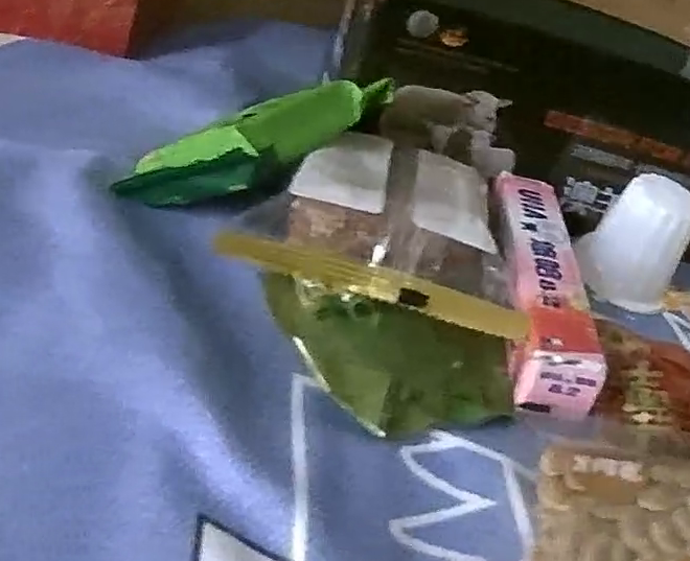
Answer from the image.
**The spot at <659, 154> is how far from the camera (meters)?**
~0.307 meters.

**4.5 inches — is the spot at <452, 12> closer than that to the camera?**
Nope.

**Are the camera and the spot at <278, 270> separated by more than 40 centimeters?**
Nope.

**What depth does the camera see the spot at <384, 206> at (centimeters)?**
~22.1 centimeters.

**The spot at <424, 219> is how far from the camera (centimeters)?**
~21.9 centimeters.

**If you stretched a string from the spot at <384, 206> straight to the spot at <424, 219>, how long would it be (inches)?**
~0.5 inches.

